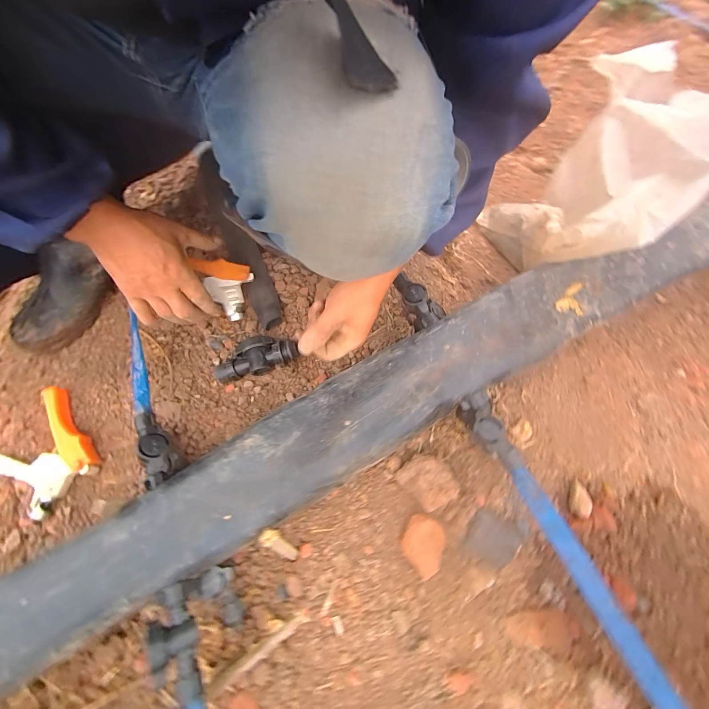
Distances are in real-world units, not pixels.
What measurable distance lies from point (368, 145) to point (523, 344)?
1.057ft

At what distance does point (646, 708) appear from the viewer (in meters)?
0.313

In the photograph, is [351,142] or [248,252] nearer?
[351,142]

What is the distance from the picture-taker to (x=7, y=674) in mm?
272

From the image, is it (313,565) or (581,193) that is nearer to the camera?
(313,565)

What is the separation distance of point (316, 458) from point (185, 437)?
197 mm

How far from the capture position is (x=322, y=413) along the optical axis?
0.358 meters

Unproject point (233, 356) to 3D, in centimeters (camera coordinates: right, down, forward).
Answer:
(-17.8, 0.2, 48.0)

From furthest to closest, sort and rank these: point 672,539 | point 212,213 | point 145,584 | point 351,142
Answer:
point 212,213 > point 672,539 > point 145,584 > point 351,142

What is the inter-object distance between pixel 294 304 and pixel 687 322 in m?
0.671

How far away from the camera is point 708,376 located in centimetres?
52.1

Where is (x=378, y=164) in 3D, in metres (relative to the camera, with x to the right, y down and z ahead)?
(0.011, -0.088, 0.151)

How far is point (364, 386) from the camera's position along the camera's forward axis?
14.33 inches

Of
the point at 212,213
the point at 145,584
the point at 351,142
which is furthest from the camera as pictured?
the point at 212,213

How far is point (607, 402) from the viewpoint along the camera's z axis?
0.461 metres

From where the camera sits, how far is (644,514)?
0.411 metres

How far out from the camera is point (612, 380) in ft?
1.563

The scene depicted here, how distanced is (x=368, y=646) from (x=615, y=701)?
242mm

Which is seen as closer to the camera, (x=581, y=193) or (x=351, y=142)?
(x=351, y=142)

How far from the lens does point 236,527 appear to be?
1.032ft

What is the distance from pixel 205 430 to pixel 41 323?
299mm

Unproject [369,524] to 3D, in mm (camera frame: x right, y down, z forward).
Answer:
(18, 197, 380)

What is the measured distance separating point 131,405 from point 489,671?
517 millimetres
